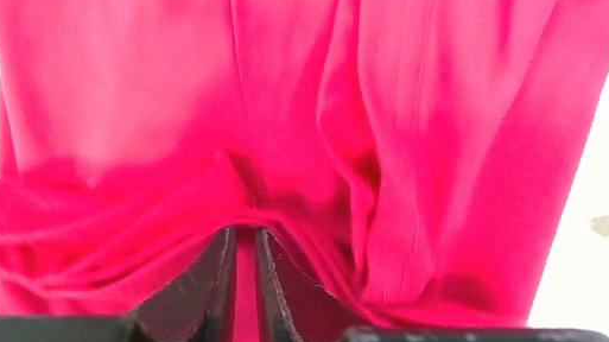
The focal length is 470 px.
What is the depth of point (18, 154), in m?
0.183
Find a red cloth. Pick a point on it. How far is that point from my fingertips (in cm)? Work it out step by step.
Where the fingertips would meet: at (243, 240), depth ≈ 14.9 cm
Red cloth: at (359, 73), depth ≈ 14.2 cm
Ahead = object depth − fingertip depth = 14.2 − 14.9 = -0.7 cm
Right of the fingertips ≈ 3.5 cm
Down from the fingertips ≈ -5.2 cm
Straight-line distance = √(ahead² + right² + down²) = √((-0.7)² + 3.5² + (-5.2)²) = 6.3 cm
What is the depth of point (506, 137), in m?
0.144
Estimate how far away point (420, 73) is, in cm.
14.1
